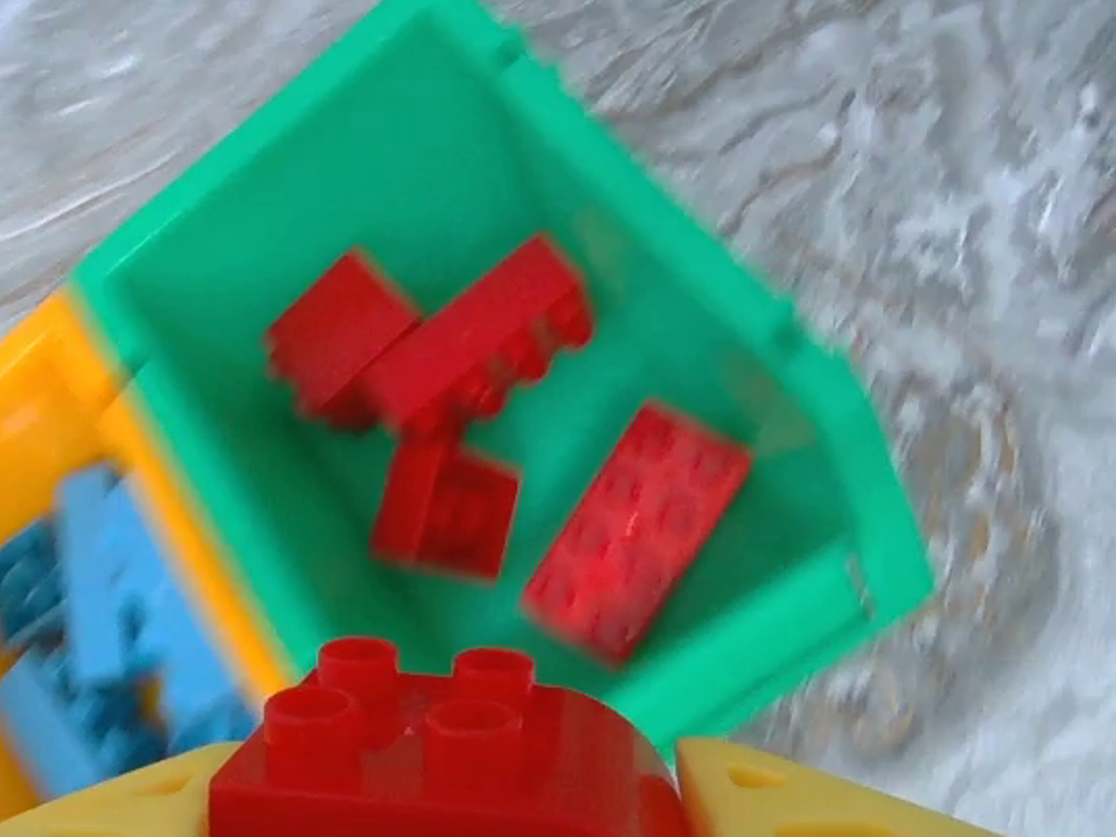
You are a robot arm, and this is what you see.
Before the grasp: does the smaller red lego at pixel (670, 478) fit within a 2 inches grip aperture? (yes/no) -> Yes
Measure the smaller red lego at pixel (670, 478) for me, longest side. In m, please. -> About 0.063 metres
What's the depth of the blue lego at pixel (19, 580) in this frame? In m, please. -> About 0.256 metres
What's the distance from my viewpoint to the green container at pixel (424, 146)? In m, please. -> About 0.216 metres
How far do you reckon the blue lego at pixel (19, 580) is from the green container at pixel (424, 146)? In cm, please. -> About 18.3 centimetres
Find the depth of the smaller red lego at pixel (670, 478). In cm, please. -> About 20.7 centimetres
